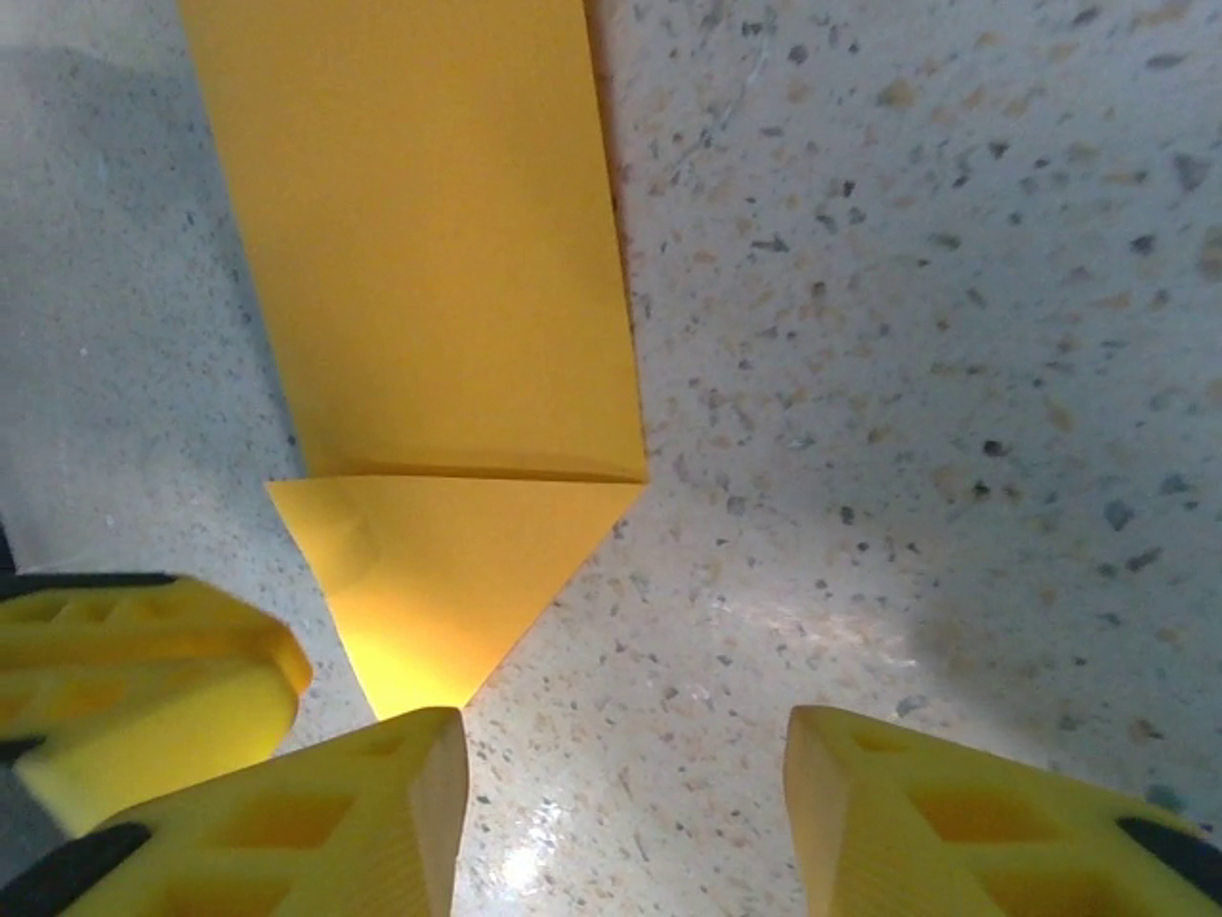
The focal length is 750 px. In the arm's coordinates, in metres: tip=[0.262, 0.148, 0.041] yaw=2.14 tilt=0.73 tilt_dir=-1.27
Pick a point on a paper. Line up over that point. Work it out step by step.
Paper: pixel (413, 161)
Spot straight below the gripper: (763, 641)
Gap right in the image ≈ -0.076 m
Gap up in the image ≈ 0.076 m
Image right, in the arm's axes = (cos(yaw), sin(yaw)) = (cos(2.14), sin(2.14)) = (-0.539, 0.842)
Image up, in the arm's axes = (-sin(yaw), cos(yaw)) = (-0.842, -0.539)
Move = gap right × image right + gap up × image up = -0.076 × (-0.539, 0.842) + 0.076 × (-0.842, -0.539) = (-0.023, -0.105) m
New position = tip + move = (0.262, 0.148) + (-0.023, -0.105) = (0.239, 0.043) m
Length of the move = √((-0.023)² + (-0.105)²) = 0.107 m
Lined up to begin with (within 0.02 m)? 0.107 ≥ 0.02, so no
